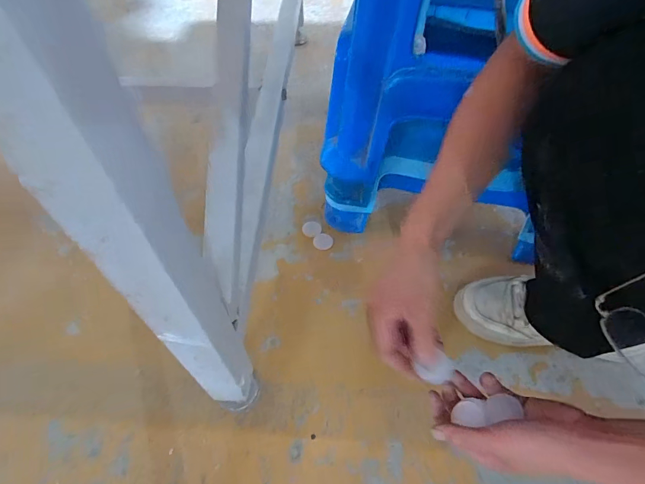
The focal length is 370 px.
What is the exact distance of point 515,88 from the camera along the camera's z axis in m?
0.320

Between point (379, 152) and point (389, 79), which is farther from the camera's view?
point (379, 152)

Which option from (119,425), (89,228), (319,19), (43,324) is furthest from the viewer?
(319,19)

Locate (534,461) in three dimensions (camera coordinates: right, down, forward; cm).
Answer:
(17.1, 17.7, 30.2)

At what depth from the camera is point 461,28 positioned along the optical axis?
0.658 m

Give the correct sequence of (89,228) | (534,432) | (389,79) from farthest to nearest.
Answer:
(389,79)
(534,432)
(89,228)

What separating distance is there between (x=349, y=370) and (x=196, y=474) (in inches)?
8.66

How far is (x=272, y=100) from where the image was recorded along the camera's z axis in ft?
1.956

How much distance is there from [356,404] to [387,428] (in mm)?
47

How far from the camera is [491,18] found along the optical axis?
0.646 m

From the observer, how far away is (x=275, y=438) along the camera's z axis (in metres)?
0.457

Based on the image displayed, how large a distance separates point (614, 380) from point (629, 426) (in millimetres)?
261

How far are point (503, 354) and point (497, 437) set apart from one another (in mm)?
217

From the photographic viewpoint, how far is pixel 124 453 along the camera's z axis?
1.476 feet

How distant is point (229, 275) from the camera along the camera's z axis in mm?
359

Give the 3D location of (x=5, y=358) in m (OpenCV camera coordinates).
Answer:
(-0.434, 0.160, 0.513)

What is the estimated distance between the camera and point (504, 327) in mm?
494

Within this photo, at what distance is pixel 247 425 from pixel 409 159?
395mm

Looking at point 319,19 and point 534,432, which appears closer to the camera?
point 534,432

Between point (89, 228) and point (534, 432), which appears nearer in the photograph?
point (89, 228)

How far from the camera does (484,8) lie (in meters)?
0.635

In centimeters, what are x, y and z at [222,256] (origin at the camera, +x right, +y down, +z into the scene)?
(-9.5, 1.4, 35.6)

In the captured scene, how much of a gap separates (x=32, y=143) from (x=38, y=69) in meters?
0.034
